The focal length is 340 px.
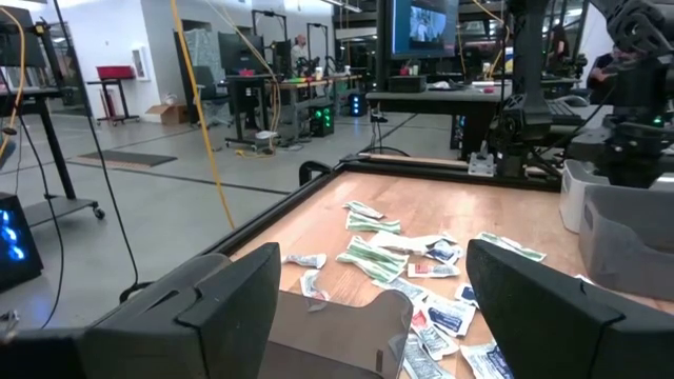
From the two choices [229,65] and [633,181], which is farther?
[229,65]

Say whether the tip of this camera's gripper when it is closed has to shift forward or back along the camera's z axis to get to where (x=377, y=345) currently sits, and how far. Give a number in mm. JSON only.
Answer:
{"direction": "forward", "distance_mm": 192}

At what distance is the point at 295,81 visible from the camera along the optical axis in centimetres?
415.9

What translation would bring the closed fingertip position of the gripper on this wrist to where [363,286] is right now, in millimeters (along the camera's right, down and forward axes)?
(17, 88, 279)

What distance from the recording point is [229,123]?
5.107m

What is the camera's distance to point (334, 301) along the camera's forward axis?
365 mm

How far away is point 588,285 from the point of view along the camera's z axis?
0.238 feet

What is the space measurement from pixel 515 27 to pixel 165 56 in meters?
5.534

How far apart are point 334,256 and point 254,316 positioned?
0.374m

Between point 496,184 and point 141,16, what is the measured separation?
5548 mm

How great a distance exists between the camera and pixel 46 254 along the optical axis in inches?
82.59

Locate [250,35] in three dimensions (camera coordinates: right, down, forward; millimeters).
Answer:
(-1182, -2075, 4461)

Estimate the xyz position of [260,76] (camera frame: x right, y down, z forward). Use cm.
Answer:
(-96.9, -142.4, 415.1)

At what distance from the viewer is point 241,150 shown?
14.570 feet

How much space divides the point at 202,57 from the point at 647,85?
4.703 meters

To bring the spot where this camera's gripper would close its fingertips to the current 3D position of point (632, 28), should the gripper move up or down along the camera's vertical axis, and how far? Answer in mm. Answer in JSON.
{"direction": "up", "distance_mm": 231}

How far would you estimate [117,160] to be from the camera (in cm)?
385.4

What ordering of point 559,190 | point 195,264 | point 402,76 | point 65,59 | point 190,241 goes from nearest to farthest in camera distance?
point 195,264 → point 559,190 → point 402,76 → point 190,241 → point 65,59

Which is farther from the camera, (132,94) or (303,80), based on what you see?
(132,94)

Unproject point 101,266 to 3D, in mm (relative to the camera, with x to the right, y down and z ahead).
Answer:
(-1373, 426, 1944)

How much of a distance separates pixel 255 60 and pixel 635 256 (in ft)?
15.236

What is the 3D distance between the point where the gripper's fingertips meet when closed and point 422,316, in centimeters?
26.0

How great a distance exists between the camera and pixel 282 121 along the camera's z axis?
458.8cm

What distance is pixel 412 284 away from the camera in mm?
386

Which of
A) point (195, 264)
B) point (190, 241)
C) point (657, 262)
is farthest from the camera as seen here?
point (190, 241)

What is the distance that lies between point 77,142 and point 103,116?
37.37 inches
